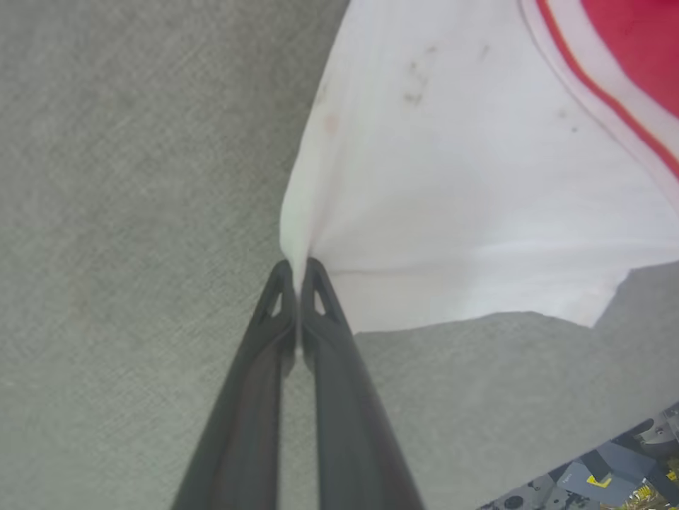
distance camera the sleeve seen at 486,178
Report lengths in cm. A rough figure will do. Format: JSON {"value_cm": 11}
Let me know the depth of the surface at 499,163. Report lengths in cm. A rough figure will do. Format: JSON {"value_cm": 11}
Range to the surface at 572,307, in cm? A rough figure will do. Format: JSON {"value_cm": 13}
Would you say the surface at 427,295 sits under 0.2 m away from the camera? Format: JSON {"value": true}
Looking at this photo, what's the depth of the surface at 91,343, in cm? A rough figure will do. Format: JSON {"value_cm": 14}
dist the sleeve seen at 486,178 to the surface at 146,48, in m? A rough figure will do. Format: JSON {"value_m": 0.12}
